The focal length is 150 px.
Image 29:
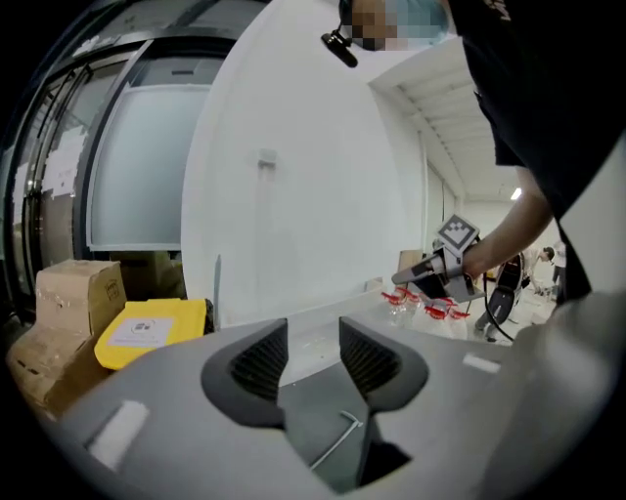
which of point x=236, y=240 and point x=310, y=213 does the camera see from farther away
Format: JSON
{"result": "point x=310, y=213"}
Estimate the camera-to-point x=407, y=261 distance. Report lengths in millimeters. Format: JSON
{"result_mm": 1453}
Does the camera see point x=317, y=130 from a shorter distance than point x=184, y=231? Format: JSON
{"result": false}
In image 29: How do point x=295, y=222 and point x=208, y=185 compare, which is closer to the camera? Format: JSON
{"result": "point x=208, y=185"}
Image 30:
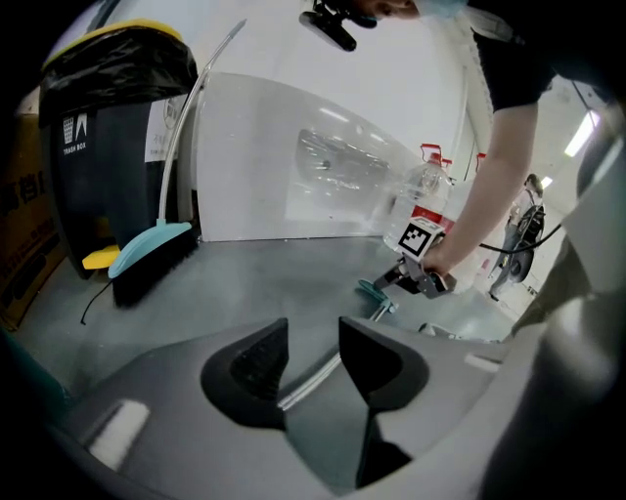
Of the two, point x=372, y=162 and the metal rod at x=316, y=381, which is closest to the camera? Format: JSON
{"result": "metal rod at x=316, y=381"}
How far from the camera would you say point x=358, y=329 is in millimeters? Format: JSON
{"result_mm": 87}
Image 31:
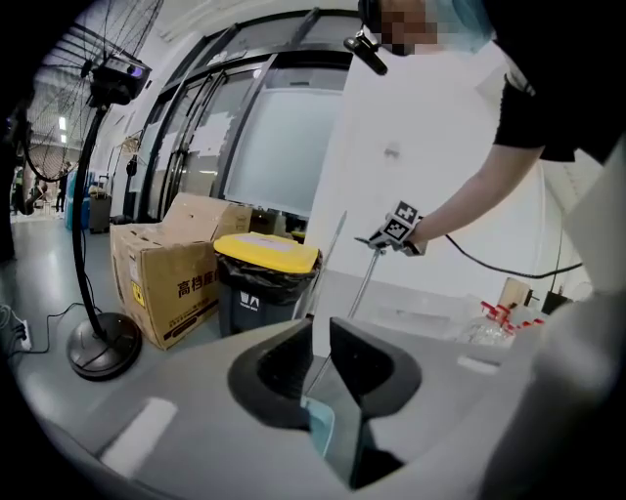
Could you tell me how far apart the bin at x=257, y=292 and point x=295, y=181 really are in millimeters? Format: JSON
{"result_mm": 960}
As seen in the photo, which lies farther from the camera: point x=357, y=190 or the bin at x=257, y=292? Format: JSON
{"result": "point x=357, y=190"}
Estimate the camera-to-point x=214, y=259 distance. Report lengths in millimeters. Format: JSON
{"result_mm": 711}
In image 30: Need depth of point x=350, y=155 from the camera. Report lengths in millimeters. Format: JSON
{"result_mm": 478}
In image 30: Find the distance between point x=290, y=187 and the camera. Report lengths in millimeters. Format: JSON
{"result_mm": 455}
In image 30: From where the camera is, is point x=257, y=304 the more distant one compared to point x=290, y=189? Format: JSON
{"result": false}
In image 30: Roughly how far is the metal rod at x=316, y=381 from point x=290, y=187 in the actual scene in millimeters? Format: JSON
{"result_mm": 496}
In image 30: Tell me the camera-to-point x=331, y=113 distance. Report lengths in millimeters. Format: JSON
{"result_mm": 363}
